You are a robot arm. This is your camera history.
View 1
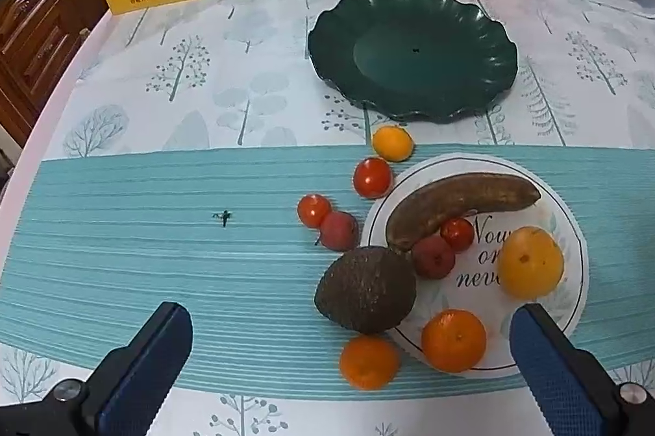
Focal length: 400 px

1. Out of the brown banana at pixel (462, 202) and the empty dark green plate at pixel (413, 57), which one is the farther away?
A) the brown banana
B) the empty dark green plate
B
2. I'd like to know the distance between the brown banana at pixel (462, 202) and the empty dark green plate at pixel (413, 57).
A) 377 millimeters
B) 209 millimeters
B
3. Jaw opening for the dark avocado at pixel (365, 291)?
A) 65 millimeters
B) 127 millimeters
A
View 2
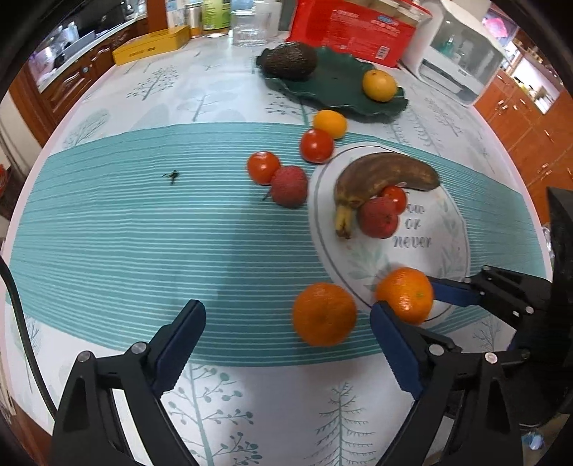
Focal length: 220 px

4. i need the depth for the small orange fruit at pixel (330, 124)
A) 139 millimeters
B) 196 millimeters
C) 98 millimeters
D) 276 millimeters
B
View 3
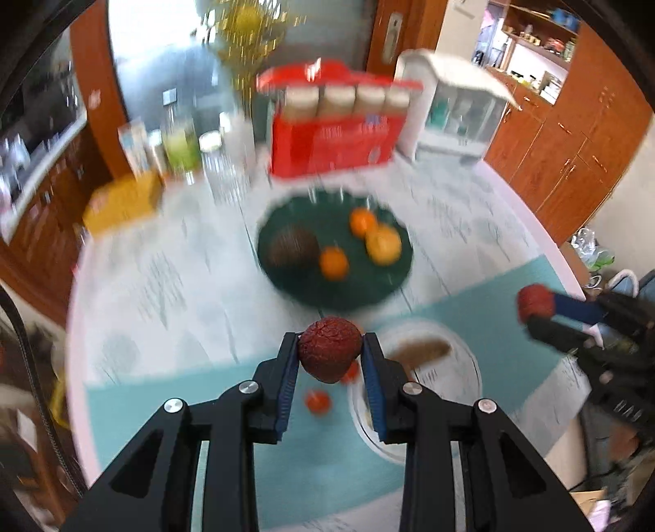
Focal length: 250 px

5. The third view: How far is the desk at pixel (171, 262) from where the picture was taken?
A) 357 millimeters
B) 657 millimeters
A
